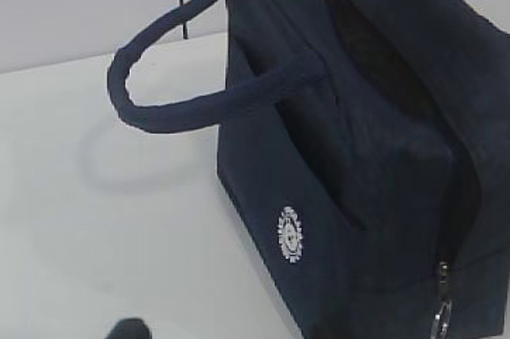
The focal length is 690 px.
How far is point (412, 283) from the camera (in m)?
0.375
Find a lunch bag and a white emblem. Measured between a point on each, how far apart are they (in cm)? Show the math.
Lunch bag: pixel (378, 110), depth ≈ 34.3 cm
White emblem: pixel (290, 222), depth ≈ 42.3 cm
Offset across the image ≈ 6.9 cm
Depth offset = 42.3 − 34.3 = 8.0 cm
Straight-line distance = √(offset across the image² + depth offset²) = √(6.9² + 8.0²) = 10.6 cm
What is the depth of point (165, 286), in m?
0.492
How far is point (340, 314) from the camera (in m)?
0.397
